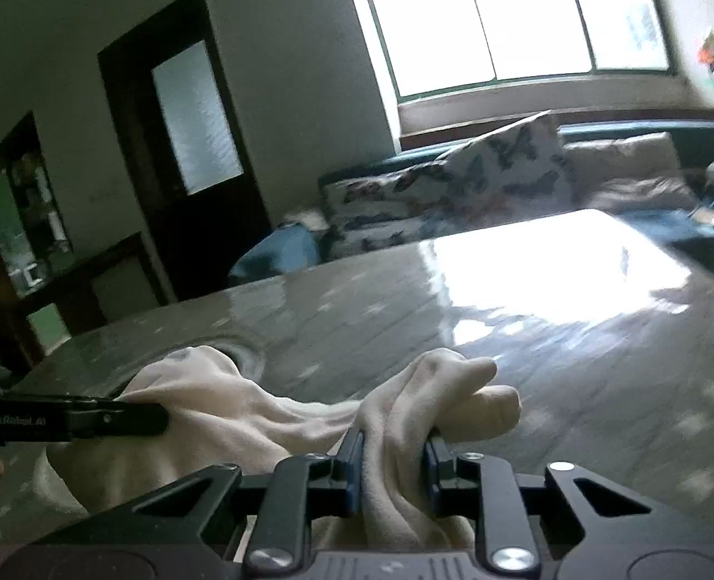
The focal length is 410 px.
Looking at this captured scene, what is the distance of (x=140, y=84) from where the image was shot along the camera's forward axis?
7.839ft

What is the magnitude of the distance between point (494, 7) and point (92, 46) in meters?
2.725

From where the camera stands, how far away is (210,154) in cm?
262.2

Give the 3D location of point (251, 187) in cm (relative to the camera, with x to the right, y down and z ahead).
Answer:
(-62.0, -60.5, 232.8)

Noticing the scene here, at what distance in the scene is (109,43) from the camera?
6.786 ft

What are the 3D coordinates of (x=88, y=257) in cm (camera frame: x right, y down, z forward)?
(-196.7, -29.7, 256.5)

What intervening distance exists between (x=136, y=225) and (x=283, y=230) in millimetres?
1391

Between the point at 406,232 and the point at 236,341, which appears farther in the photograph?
the point at 406,232

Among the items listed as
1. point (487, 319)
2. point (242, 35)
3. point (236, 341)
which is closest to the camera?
point (487, 319)

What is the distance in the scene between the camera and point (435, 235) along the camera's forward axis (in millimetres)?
1707

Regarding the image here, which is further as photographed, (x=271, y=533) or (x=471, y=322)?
(x=471, y=322)

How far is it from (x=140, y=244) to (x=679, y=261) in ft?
9.396

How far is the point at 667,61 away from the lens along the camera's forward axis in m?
2.013

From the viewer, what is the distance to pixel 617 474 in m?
0.170

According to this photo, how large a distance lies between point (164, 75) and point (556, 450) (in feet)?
10.160

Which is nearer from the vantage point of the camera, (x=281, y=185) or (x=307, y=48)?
(x=307, y=48)

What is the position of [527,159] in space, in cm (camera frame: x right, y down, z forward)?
(74.5, -60.5, 168.8)

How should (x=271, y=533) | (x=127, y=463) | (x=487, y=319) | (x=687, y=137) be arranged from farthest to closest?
(x=687, y=137)
(x=487, y=319)
(x=127, y=463)
(x=271, y=533)

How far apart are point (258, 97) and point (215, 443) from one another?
2.231 meters

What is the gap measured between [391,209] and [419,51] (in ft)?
4.660

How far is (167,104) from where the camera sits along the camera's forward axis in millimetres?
2496

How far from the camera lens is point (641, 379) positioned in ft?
0.743

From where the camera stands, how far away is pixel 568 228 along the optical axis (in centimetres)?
52.8
